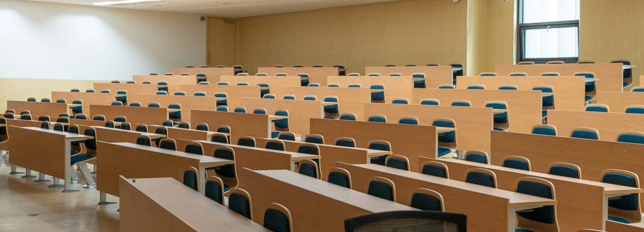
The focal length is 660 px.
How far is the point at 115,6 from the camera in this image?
1957 cm

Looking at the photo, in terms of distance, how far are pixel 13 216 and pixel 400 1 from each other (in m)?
13.4

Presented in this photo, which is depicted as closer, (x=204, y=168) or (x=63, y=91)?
(x=204, y=168)

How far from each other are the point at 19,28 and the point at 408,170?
50.2 ft

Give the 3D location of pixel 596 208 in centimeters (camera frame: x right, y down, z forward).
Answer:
(197, 67, 490)

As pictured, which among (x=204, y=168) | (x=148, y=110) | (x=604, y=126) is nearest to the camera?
(x=204, y=168)

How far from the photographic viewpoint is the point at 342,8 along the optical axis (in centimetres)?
2010

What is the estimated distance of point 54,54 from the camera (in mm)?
18806

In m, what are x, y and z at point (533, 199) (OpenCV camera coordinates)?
(1.40, 0.55, 4.49)

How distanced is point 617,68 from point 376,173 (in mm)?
8331

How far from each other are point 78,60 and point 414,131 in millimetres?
13748

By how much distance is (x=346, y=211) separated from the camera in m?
4.05

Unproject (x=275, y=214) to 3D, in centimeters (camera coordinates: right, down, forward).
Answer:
(-26, 56, 371)

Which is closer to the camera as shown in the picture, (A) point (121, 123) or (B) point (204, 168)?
(B) point (204, 168)

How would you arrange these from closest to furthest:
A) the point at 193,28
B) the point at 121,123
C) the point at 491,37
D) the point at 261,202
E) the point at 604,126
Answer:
1. the point at 261,202
2. the point at 604,126
3. the point at 121,123
4. the point at 491,37
5. the point at 193,28

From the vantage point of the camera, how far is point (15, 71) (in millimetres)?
17969

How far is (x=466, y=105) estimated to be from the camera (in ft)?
33.1

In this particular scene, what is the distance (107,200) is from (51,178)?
7.85ft

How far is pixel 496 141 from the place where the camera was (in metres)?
7.77

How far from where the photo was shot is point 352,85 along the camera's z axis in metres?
13.9

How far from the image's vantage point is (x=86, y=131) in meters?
9.34

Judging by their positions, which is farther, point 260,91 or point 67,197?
point 260,91

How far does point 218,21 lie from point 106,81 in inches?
193
